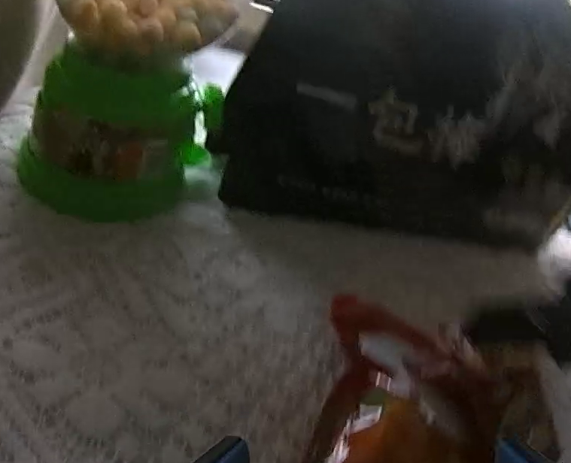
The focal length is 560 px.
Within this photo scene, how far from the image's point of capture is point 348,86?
261 mm

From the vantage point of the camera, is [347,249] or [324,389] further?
[347,249]

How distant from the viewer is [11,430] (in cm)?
15.2

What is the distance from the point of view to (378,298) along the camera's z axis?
0.880 ft

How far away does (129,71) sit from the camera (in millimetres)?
222

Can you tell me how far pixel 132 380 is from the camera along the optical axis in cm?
18.4

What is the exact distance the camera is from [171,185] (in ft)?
0.859

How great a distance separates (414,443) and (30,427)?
12.8cm

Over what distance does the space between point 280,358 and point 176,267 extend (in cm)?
6.0

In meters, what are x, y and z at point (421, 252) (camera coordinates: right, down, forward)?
(0.077, 0.012, 0.315)

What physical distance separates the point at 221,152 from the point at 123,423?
146mm

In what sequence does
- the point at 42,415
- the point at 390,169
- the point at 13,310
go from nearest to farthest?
the point at 42,415 → the point at 13,310 → the point at 390,169

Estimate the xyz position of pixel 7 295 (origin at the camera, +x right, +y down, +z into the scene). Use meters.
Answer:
(-0.104, 0.020, 0.190)

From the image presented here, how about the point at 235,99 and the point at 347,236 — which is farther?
the point at 347,236

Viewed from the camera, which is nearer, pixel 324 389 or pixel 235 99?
pixel 324 389

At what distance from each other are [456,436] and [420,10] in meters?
0.194

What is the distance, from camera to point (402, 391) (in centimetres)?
19.2

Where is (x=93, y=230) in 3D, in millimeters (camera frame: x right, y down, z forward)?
(-83, -2, 235)

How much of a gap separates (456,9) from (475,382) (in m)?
0.181

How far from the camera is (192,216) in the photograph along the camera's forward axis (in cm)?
26.8

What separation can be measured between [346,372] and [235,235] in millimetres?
98

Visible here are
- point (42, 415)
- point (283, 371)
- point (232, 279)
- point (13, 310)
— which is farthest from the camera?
point (232, 279)

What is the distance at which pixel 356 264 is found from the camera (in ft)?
0.930
